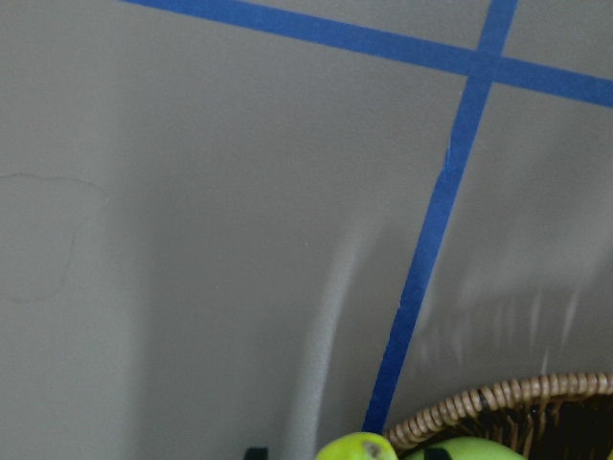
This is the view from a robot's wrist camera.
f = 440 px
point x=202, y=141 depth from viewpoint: 20.2 centimeters
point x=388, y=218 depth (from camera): 19.7 centimeters
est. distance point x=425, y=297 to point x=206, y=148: 12.1 centimeters
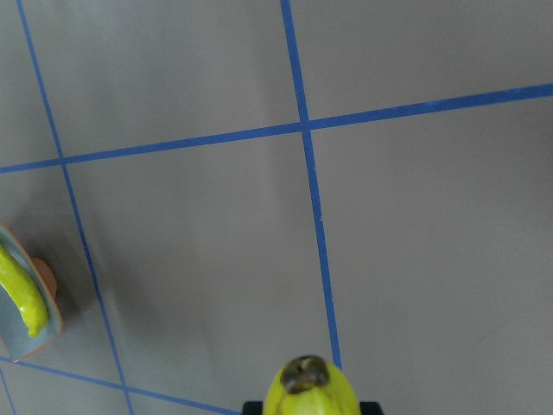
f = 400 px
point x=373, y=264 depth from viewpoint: 42.7 centimeters
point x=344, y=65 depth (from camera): 38.6 centimeters
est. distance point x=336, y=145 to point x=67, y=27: 39.8 centimeters
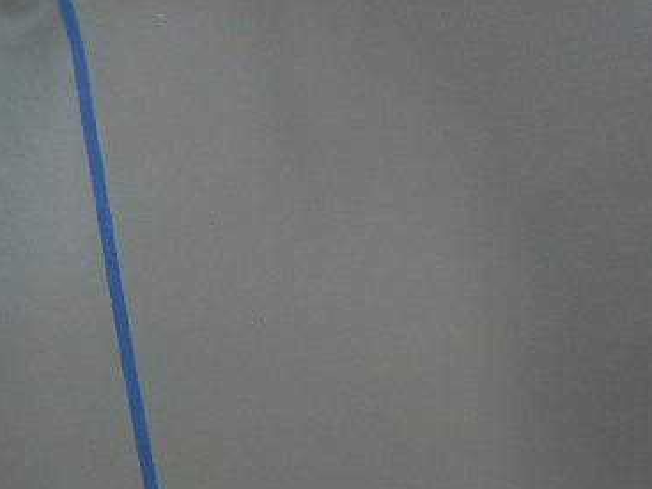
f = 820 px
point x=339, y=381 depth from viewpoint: 41.9 centimeters
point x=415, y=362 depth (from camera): 40.0 centimeters
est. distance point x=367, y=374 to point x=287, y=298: 6.1 centimeters
